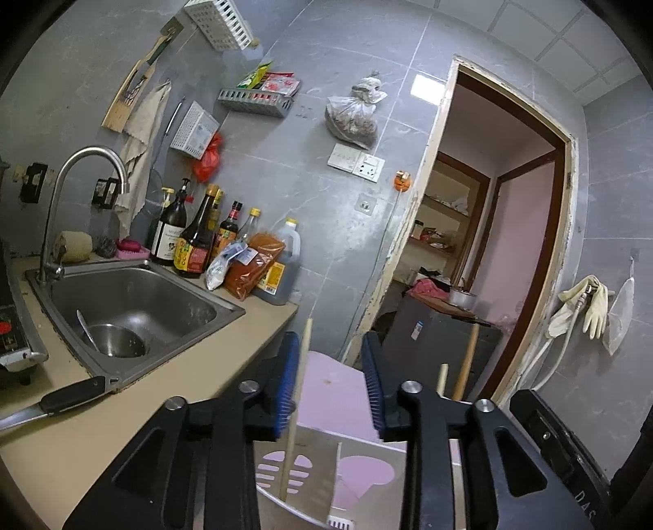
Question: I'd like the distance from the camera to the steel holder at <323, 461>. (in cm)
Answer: 13.4 cm

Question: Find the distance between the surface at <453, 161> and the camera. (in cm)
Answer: 185.6 cm

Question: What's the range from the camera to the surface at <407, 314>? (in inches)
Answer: 57.0 in

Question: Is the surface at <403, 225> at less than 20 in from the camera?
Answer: no

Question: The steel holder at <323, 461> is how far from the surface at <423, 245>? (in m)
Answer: 2.133 m

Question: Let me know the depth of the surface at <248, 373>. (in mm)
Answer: 398 mm

